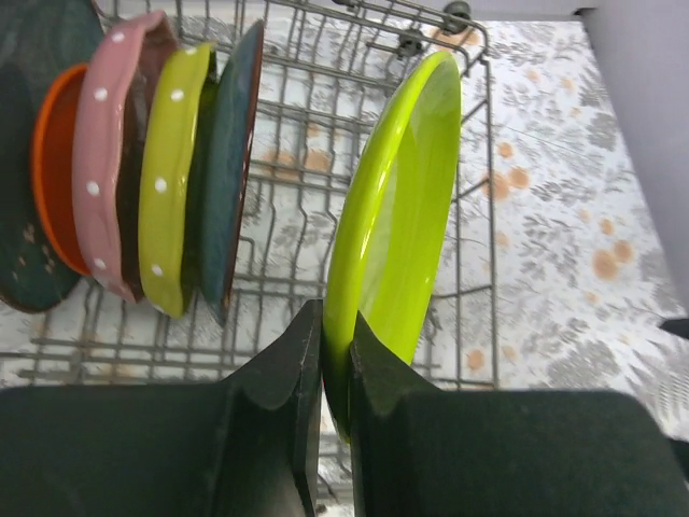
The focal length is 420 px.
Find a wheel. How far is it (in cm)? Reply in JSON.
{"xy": [458, 27], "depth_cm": 42.7}
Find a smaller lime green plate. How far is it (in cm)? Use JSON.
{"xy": [168, 178], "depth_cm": 21.4}
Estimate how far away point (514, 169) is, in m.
0.526
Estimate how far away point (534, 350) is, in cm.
47.9
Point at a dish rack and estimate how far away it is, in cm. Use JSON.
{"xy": [336, 59], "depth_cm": 48.1}
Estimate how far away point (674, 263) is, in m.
0.579
